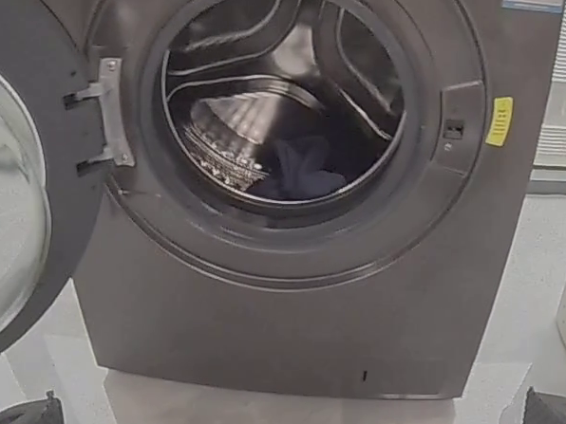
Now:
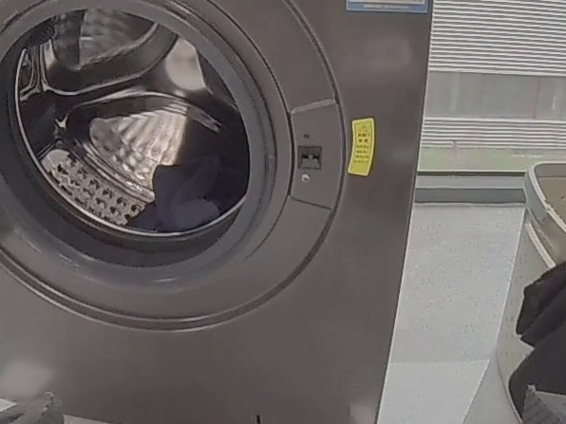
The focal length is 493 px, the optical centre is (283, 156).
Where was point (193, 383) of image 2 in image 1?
[310, 342]
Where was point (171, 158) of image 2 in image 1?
[265, 137]
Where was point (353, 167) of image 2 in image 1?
[491, 138]
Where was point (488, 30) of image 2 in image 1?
hidden
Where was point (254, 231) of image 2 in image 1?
[395, 195]
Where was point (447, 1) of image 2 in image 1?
hidden
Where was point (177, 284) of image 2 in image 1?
[316, 244]
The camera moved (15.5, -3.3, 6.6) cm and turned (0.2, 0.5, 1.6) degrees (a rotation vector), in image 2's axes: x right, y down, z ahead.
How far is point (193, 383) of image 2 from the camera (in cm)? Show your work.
Match in image 1: (310, 342)
Lens distortion: too large to triangulate
Estimated depth ≈ 59.6 cm
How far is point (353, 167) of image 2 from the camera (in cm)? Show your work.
Match in image 1: (491, 138)
Lens distortion: too large to triangulate
Estimated depth ≈ 44.4 cm
